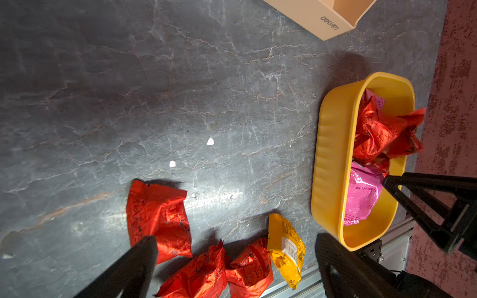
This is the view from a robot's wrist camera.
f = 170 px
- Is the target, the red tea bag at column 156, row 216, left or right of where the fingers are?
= left
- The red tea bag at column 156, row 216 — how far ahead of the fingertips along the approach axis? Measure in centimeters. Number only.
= 5.0
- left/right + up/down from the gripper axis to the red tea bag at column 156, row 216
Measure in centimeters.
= left: 7.5 / down: 3.6
